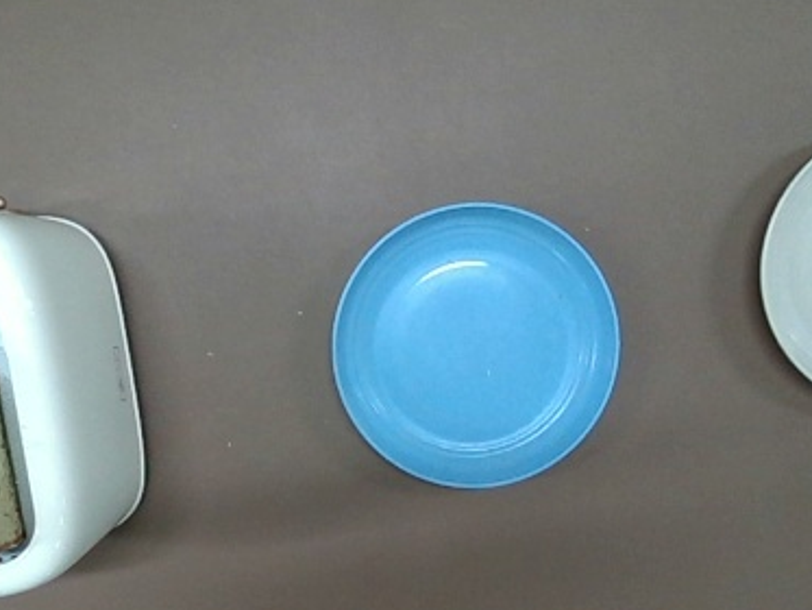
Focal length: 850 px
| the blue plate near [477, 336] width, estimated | 19.8 centimetres |
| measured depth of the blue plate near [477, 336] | 60.3 centimetres |
